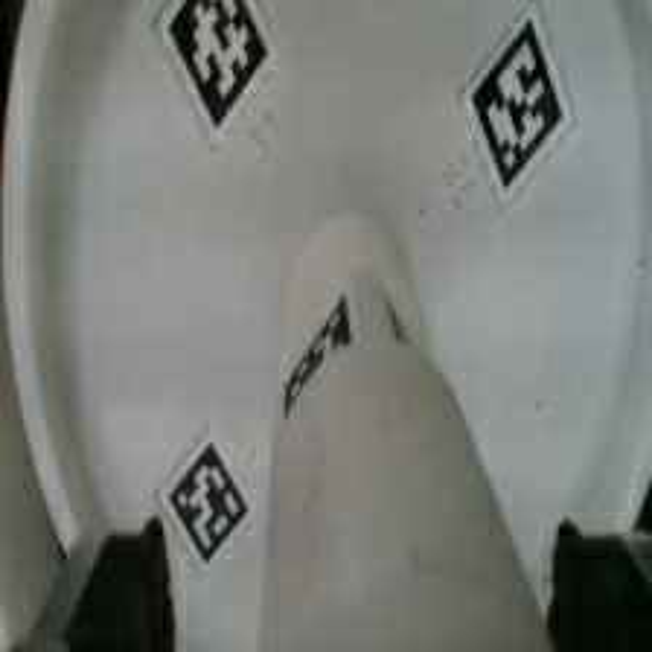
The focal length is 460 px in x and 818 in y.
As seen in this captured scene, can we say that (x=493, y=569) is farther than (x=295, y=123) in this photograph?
No

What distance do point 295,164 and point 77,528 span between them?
9.8cm

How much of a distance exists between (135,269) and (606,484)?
0.528 ft

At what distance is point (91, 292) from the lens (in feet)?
0.474

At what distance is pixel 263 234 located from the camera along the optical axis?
142mm

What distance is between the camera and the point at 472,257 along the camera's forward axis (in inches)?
5.72

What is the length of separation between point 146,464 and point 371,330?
99mm

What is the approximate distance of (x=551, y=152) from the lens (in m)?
0.139

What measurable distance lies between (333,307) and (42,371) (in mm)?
95

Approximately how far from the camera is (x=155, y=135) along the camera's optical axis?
0.136 meters

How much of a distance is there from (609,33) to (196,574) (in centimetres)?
16.6

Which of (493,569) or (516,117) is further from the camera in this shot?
(516,117)

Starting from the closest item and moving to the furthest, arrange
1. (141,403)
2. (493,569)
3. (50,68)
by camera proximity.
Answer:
(493,569), (50,68), (141,403)

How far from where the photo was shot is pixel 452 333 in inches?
5.93

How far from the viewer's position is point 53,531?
16.1cm

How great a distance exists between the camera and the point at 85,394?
0.495 feet

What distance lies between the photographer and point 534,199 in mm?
142

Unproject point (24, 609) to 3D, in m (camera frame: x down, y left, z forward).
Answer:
(0.052, 0.098, 0.147)

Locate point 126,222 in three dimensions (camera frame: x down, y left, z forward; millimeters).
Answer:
(-17, 62, 141)

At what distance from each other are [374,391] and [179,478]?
0.343 ft

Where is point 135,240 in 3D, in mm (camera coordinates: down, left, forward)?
(-14, 60, 142)

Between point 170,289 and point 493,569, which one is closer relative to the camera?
point 493,569

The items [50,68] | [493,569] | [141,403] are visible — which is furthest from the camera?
[141,403]
